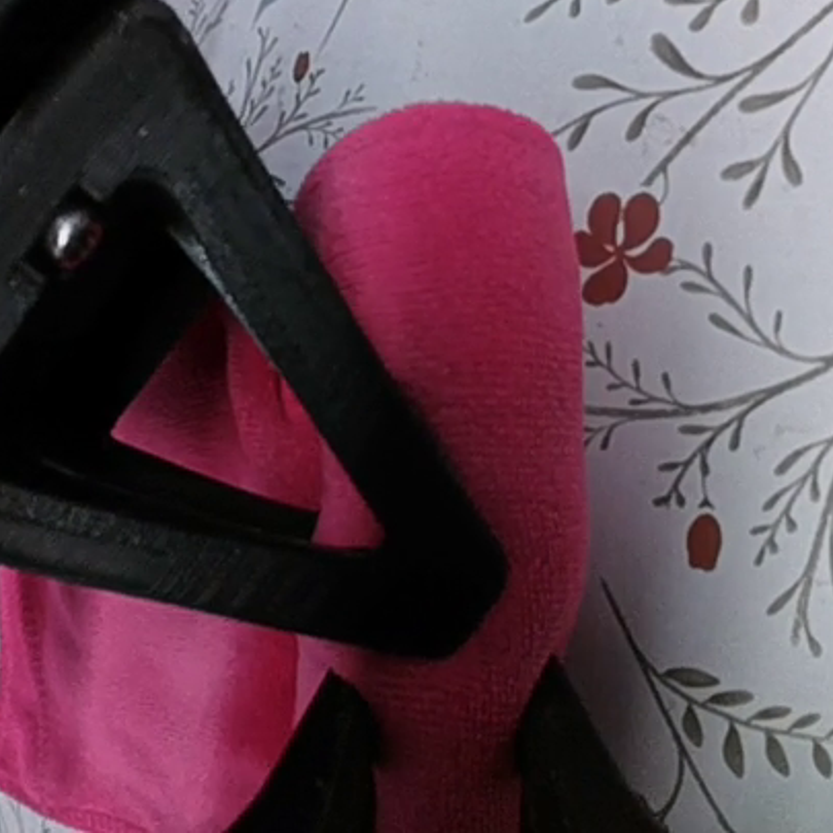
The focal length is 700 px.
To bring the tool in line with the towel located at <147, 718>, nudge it left.
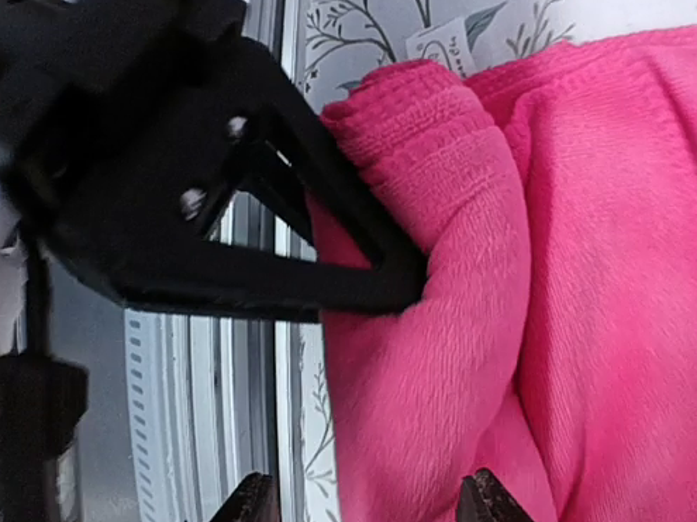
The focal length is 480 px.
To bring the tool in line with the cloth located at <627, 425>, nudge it right.
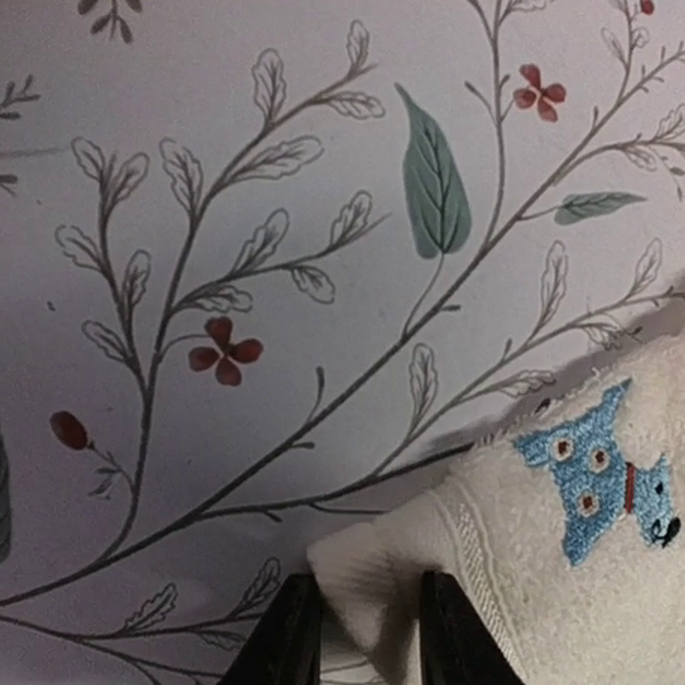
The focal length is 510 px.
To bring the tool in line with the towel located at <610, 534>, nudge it right.
